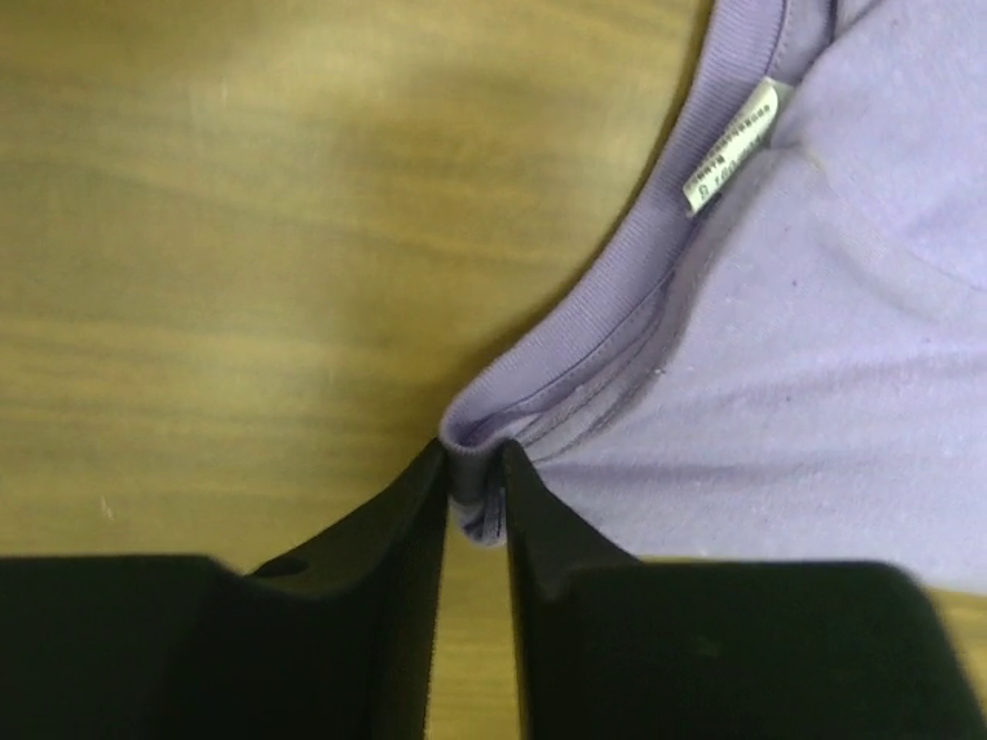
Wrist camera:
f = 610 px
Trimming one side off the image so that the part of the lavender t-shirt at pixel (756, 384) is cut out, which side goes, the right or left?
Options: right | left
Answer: right
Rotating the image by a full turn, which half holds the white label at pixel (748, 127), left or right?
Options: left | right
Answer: right
